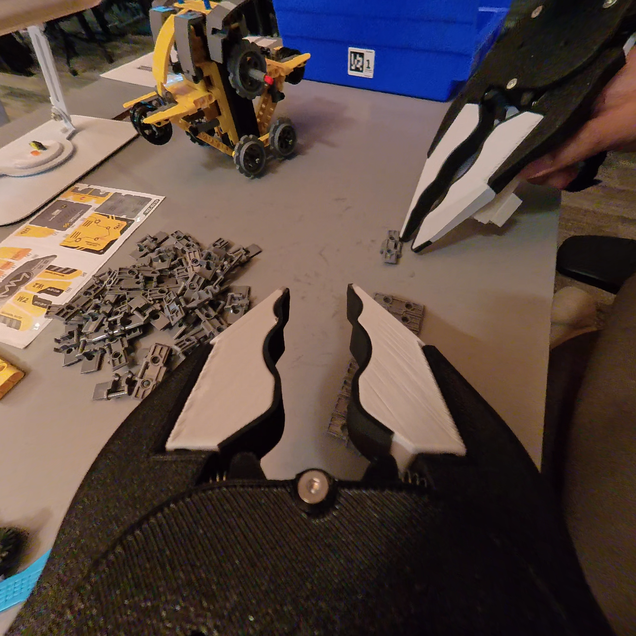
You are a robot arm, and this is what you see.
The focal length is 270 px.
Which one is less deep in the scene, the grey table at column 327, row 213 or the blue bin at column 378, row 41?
the grey table

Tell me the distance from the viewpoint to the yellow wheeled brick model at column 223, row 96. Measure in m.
0.269 meters

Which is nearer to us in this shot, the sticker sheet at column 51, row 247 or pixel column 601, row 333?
pixel column 601, row 333

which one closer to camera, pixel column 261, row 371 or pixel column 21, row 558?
pixel column 261, row 371

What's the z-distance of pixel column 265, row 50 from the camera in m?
0.268 meters

